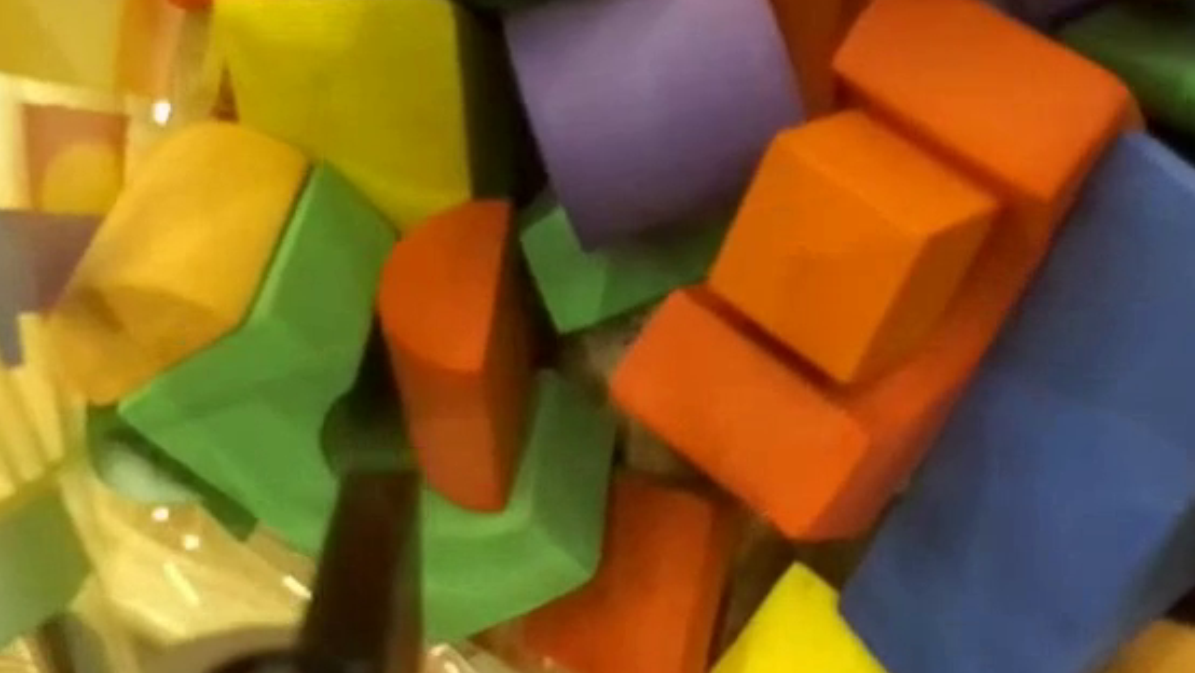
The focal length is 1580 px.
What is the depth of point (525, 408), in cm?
26.2
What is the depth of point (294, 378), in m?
0.24
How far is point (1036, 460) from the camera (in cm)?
23.1
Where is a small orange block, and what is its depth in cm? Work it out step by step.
Position in the image: (857, 229)
Opposite edges: (783, 341), (912, 142)
Size in pixels = √((912 − 783)² + (341 − 142)²) = 237 px
Physical size ≈ 3.2 cm
Depth = focal length × physical size / size in pixels = 1580 × 3.2 / 237 = 21.3 cm
